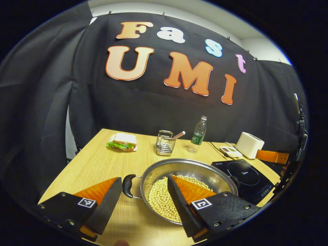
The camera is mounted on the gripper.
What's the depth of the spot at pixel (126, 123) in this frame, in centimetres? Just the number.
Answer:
77.0
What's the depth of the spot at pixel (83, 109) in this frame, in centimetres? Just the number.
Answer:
64.9
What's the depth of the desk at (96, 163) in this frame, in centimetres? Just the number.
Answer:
30.2
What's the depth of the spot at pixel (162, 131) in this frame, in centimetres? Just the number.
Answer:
55.1
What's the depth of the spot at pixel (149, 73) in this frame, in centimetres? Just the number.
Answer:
67.6
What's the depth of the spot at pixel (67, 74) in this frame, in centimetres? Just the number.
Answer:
45.0
